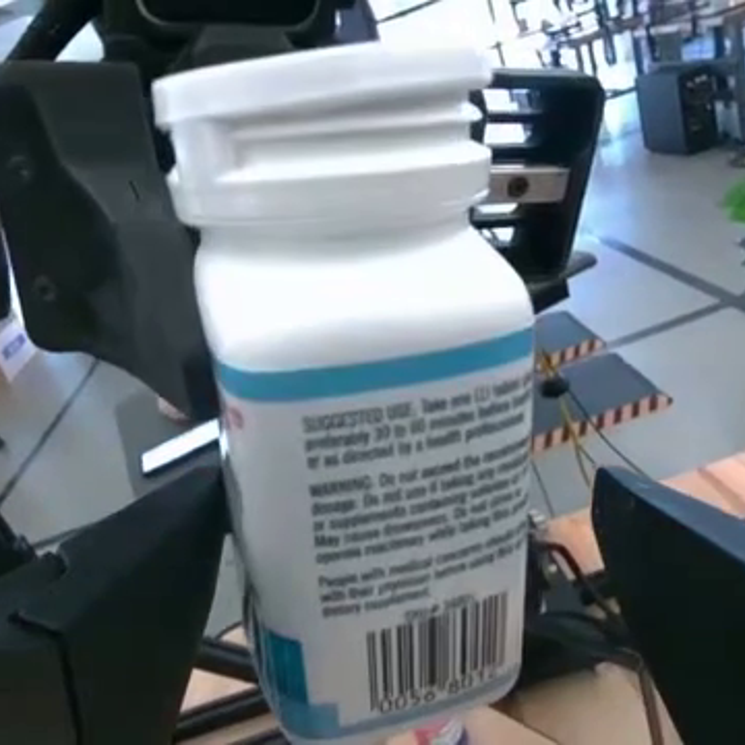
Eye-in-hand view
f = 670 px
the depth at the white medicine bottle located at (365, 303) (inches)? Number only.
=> 3
